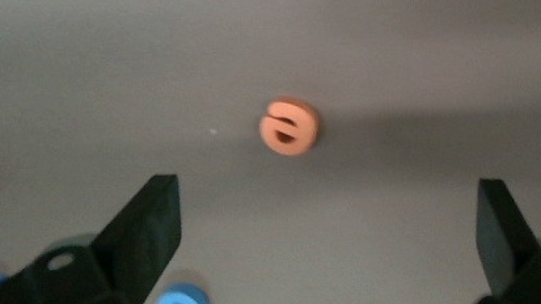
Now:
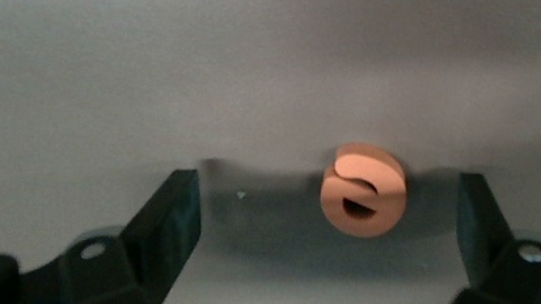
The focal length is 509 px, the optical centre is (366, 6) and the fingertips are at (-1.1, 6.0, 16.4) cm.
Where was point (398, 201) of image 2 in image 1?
[310, 130]
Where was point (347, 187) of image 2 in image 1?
[277, 123]
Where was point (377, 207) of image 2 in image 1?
[297, 135]
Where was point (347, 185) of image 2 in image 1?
[277, 122]
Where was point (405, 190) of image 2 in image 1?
[314, 124]
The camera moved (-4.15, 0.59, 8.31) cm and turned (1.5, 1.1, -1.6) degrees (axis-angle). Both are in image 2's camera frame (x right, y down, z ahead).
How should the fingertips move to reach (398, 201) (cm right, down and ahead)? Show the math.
In image 1: (310, 130)
Lens distortion: small
With the camera's turn undone = (310, 130) rotated by (-1.5, -1.1, 1.6) degrees = (296, 143)
Parallax in x = 296 - 398 = -102 px
Pixels from centre = 296 - 366 = -70 px
Depth = (focal length · move right - pixels from centre · move ahead) / parallax = (509 · (-4.15) - (-70) · 8.31) / (-102) = (-2112.35 - (-581.7)) / (-102) = -1530.65 / (-102) = 15.0 cm
Right of the camera = (x - centre x) · depth / focal length = (398 - 366) · 15.0 / 509 = 0.9 cm
Down from the camera = (y - centre y) · depth / focal length = (201 - 6) · 15.0 / 509 = 5.7 cm
From the fingertips = (right, down, depth) - fingertips = (0.9, 5.7, 15.0) - (-1.1, 6.0, 16.4) = (2.0, -0.3, -1.4) cm
Between the fingers? maybe
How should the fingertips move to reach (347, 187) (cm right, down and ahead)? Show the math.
In image 1: (277, 123)
Lens distortion: small
With the camera's turn undone = (277, 123) rotated by (-1.5, -1.1, 1.6) degrees = (263, 135)
Parallax in x = 263 - 347 = -84 px
Pixels from centre = 263 - 366 = -103 px
Depth = (focal length · move right - pixels from centre · move ahead) / parallax = (509 · (-4.15) - (-103) · 8.31) / (-84) = (-2112.35 - (-855.93)) / (-84) = -1256.42 / (-84) = 15.0 cm
Right of the camera = (x - centre x) · depth / focal length = (347 - 366) · 15.0 / 509 = -0.6 cm
Down from the camera = (y - centre y) · depth / focal length = (187 - 6) · 15.0 / 509 = 5.3 cm
From the fingertips = (right, down, depth) - fingertips = (-0.6, 5.3, 15.0) - (-1.1, 6.0, 16.4) = (0.5, -0.7, -1.4) cm
Between the fingers? yes
